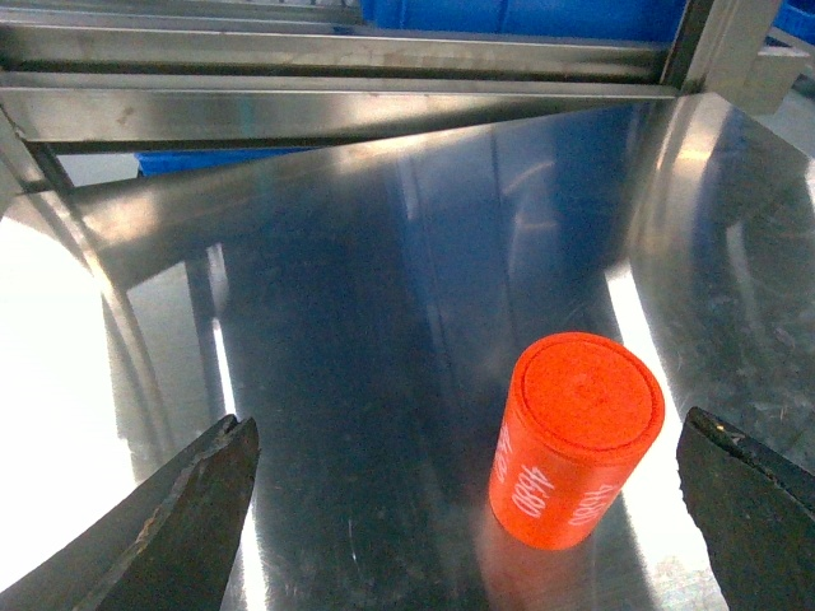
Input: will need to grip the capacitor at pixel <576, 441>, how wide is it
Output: 42 mm
